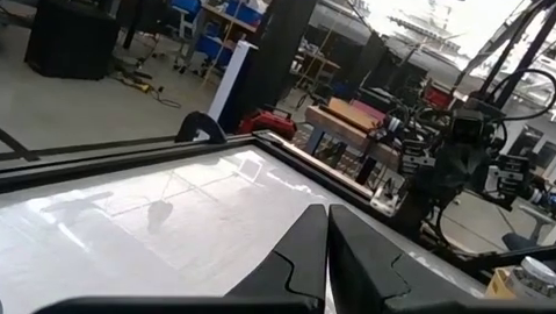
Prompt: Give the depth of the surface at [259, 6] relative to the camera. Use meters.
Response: 4.72

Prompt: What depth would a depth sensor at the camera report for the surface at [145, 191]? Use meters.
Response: 0.47

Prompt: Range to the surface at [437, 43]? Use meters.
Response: 4.46

